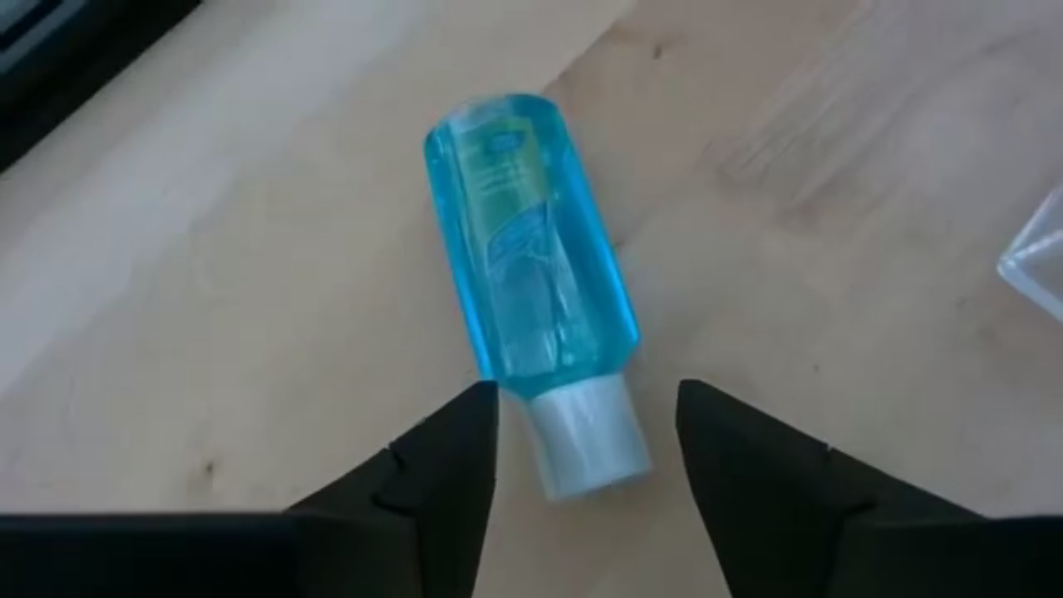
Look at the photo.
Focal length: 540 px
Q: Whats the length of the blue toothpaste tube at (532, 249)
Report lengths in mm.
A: I'd say 86 mm.
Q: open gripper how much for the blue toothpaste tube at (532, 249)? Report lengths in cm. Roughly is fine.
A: About 3 cm.
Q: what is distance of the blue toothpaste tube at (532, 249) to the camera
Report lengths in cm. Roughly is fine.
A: 11 cm.
